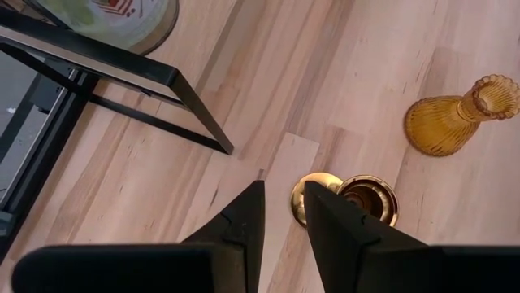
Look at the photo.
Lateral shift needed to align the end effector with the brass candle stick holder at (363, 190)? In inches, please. Close to 1.8 in to the right.
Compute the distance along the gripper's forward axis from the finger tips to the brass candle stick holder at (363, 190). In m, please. About 0.029 m.
